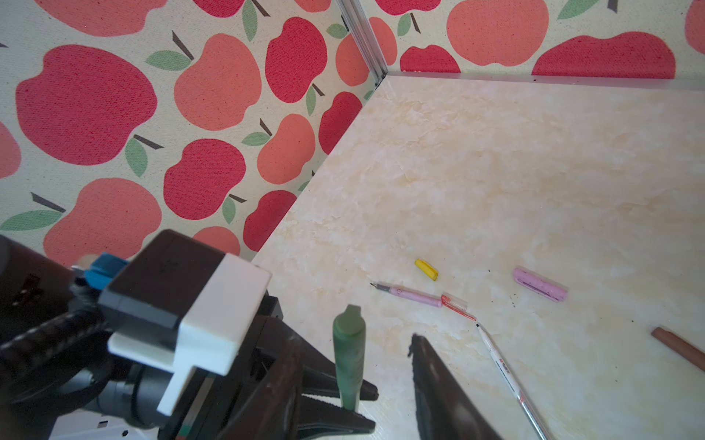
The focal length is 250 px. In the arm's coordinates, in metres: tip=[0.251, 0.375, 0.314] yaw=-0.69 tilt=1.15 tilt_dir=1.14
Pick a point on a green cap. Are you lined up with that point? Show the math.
Green cap: pixel (349, 323)
Where the gripper would land if lowered vertically: (353, 349)
Gap right in the image: about 0.006 m
Gap up in the image: about 0.006 m
Image right, in the arm's axes = (cos(yaw), sin(yaw)) = (cos(-0.69), sin(-0.69)) = (0.771, -0.637)
Image up, in the arm's axes = (-sin(yaw), cos(yaw)) = (0.637, 0.771)
Move = gap right * image right + gap up * image up = 0.006 * (0.771, -0.637) + 0.006 * (0.637, 0.771) = (0.008, 0.001) m
Goal = tip + move = (0.251, 0.375) + (0.008, 0.001) = (0.259, 0.376) m
Length of the move = sqrt(0.008^2 + 0.001^2) = 0.008 m
Lined up (within 0.02 m)? 0.008 < 0.02, so yes
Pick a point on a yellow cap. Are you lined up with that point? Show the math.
Yellow cap: pixel (422, 264)
Where the gripper would land if lowered vertically: (353, 349)
Gap right in the image: about -0.035 m (as if seen from straight overhead; perspective puts the point's pixel right of the landing spot)
Gap up in the image: about 0.146 m
Image right, in the arm's axes = (cos(yaw), sin(yaw)) = (cos(-0.69), sin(-0.69)) = (0.771, -0.637)
Image up, in the arm's axes = (-sin(yaw), cos(yaw)) = (0.637, 0.771)
Move = gap right * image right + gap up * image up = -0.035 * (0.771, -0.637) + 0.146 * (0.637, 0.771) = (0.066, 0.135) m
Goal = tip + move = (0.251, 0.375) + (0.066, 0.135) = (0.317, 0.510) m
Length of the move = sqrt(0.066^2 + 0.135^2) = 0.150 m
Lined up (within 0.02 m)? 0.150 >= 0.02, so no
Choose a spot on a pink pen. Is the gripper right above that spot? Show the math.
Pink pen: pixel (397, 290)
Where the gripper would land if lowered vertically: (353, 349)
Gap right in the image: about -0.081 m (as if seen from straight overhead; perspective puts the point's pixel right of the landing spot)
Gap up in the image: about 0.114 m
Image right, in the arm's axes = (cos(yaw), sin(yaw)) = (cos(-0.69), sin(-0.69)) = (0.771, -0.637)
Image up, in the arm's axes = (-sin(yaw), cos(yaw)) = (0.637, 0.771)
Move = gap right * image right + gap up * image up = -0.081 * (0.771, -0.637) + 0.114 * (0.637, 0.771) = (0.010, 0.139) m
Goal = tip + move = (0.251, 0.375) + (0.010, 0.139) = (0.261, 0.514) m
Length of the move = sqrt(0.010^2 + 0.139^2) = 0.139 m
Lined up (within 0.02 m)? 0.139 >= 0.02, so no
